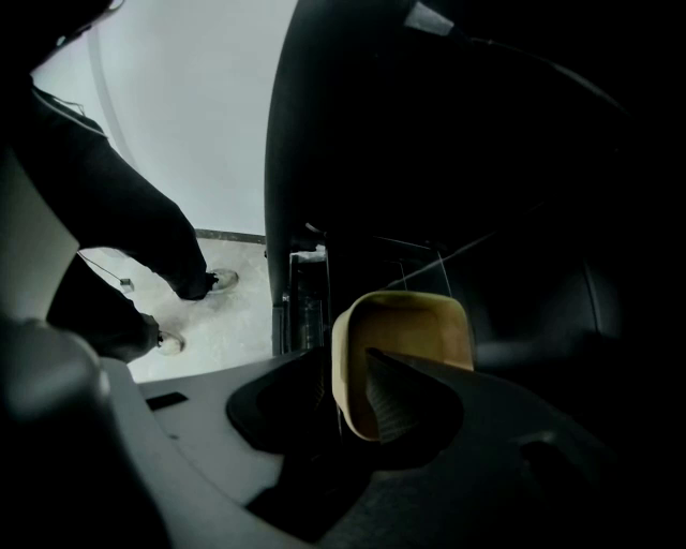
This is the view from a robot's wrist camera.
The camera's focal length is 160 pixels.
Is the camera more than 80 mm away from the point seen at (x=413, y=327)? Yes
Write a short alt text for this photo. Gripper with a yellow container in dim light
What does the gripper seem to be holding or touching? A yellowish, open container
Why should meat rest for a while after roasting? Resting helps the meat keep more of its juices when it is sliced.
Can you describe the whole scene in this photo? This is a dim view from a gripper, with its dark fingers near a yellowish, rounded-edged container. On the left, a person in dark trousers and light shoes stands on a pale floor near a light wall. Much of the right side is dark, with black surfaces that are hard to make out.
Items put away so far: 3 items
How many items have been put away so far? 3 items
